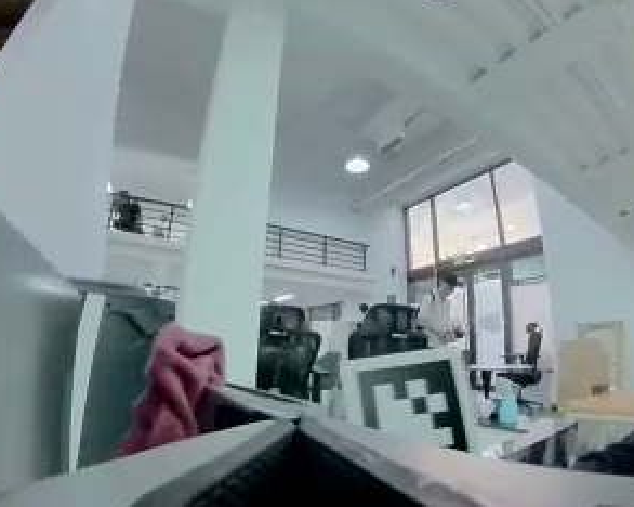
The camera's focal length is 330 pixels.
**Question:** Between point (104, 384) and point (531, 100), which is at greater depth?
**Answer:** point (531, 100)

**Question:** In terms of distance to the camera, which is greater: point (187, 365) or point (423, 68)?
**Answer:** point (423, 68)

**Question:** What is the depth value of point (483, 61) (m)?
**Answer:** 1.92

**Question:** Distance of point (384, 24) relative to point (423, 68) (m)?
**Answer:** 0.34

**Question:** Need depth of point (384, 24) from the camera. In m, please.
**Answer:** 1.65

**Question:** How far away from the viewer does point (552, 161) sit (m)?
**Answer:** 2.61

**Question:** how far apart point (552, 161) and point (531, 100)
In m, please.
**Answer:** 0.72

